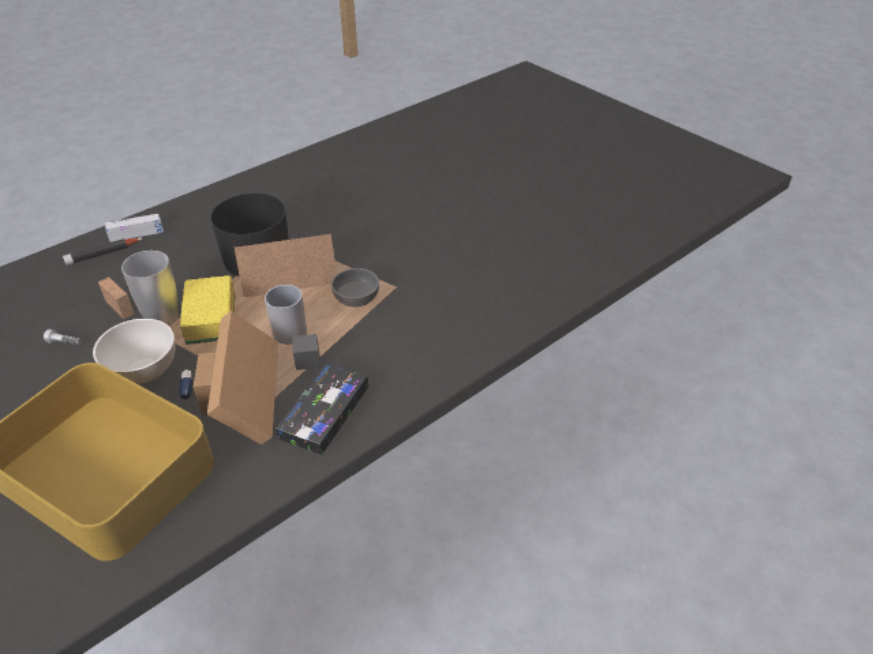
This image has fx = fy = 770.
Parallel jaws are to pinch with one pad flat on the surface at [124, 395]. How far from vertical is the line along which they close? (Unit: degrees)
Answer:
about 90°
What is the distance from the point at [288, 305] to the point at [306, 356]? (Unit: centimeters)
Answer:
about 10.5 cm
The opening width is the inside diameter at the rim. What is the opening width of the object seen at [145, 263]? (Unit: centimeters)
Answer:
about 6.2 cm
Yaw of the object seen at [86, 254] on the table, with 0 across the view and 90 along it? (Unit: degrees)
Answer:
about 30°
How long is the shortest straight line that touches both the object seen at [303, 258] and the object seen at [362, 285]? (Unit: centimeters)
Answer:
about 1.2 cm
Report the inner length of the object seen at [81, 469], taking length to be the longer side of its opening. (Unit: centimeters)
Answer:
about 21.4 cm
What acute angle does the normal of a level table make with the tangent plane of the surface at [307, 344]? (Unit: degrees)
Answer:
about 89°
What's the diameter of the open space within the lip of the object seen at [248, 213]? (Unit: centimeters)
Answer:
about 11.2 cm
